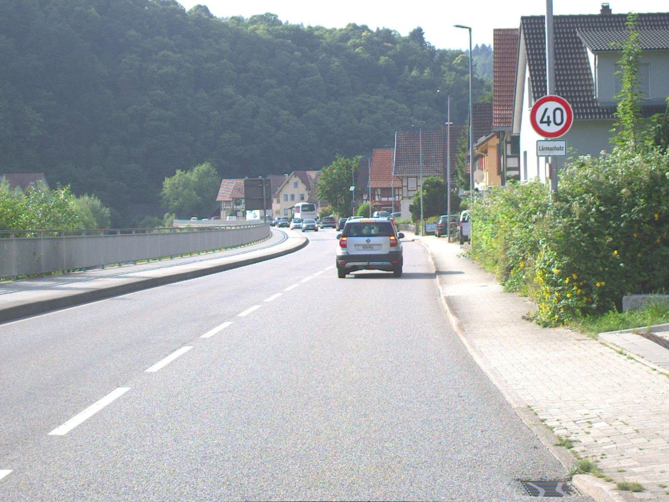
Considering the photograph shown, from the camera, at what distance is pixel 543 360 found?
15277mm

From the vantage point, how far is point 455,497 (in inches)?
315

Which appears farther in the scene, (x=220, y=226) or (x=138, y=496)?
(x=220, y=226)

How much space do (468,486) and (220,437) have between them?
2358 millimetres

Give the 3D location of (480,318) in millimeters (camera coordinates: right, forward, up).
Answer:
(2160, 21237, -999)

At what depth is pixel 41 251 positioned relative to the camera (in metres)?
35.5

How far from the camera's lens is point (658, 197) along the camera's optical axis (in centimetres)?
1916

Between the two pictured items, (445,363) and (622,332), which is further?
(622,332)

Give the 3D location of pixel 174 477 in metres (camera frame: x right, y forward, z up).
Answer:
(-0.96, 8.59, -1.35)

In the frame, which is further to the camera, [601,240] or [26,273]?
[26,273]

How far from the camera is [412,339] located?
18.7 metres

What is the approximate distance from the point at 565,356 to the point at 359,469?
23.2ft

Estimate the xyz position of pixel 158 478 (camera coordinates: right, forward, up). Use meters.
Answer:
(-1.06, 8.63, -1.36)

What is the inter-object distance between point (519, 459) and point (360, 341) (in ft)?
29.9

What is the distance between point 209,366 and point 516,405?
428 centimetres

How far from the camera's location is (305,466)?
29.8 feet

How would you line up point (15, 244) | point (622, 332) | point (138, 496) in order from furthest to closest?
1. point (15, 244)
2. point (622, 332)
3. point (138, 496)

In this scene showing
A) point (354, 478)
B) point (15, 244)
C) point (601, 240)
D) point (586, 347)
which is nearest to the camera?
point (354, 478)

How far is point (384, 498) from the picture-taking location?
809 centimetres

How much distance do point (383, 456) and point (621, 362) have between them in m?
5.78

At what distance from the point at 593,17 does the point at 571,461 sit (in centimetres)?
4904

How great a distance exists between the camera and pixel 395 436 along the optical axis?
407 inches

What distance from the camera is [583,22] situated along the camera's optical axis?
5622 centimetres
